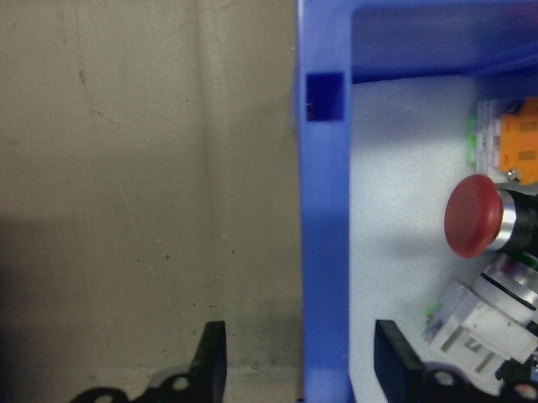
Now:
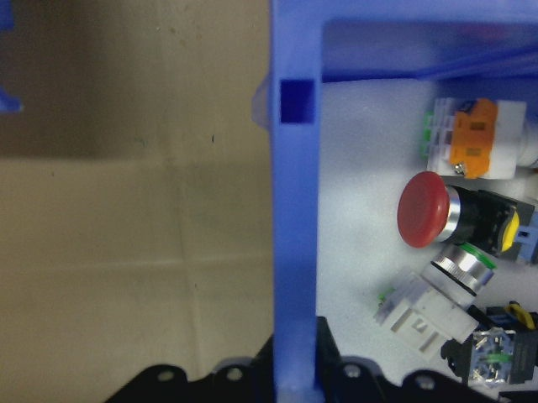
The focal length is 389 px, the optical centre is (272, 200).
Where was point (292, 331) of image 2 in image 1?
moved
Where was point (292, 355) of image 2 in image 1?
moved
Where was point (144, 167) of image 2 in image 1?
out of view
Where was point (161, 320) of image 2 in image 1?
out of view
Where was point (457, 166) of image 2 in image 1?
moved
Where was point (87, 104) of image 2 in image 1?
out of view
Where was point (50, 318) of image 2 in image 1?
out of view
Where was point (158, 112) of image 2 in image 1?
out of view
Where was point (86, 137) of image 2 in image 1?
out of view
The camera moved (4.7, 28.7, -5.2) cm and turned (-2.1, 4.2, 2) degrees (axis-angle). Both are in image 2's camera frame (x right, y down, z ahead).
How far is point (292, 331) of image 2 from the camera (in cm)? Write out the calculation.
Match in image 1: it moved, so can't triangulate
Estimated depth: about 10.4 cm
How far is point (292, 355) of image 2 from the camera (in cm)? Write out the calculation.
Match in image 1: it moved, so can't triangulate
Estimated depth: about 10.7 cm
